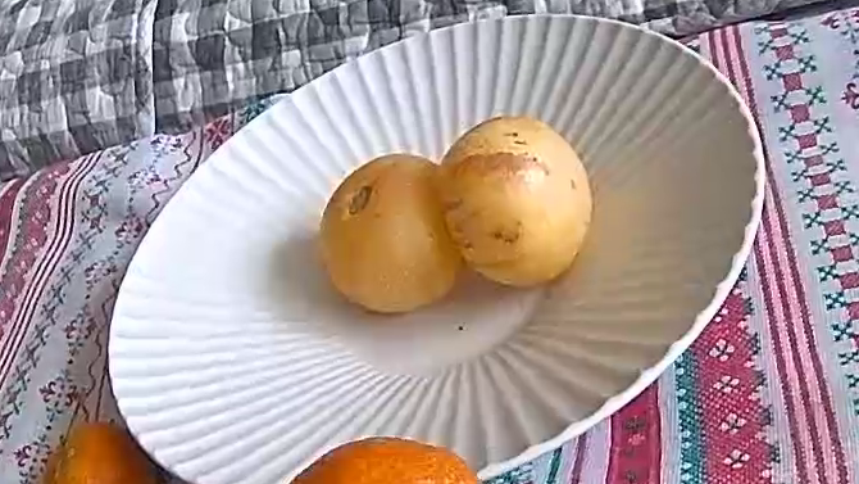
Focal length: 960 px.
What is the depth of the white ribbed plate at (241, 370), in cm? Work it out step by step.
Physical span ≈ 20.8 cm
Edge pixels: (120, 405), (749, 118)
Span in the image = √((749 − 120)² + (405 − 118)²) = 691 px
Distance = focal length × physical span / span in the image = 960 × 20.8 / 691 = 28.9 cm
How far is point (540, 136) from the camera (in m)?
0.27
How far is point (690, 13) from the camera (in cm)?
34.4
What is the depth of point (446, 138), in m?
0.35
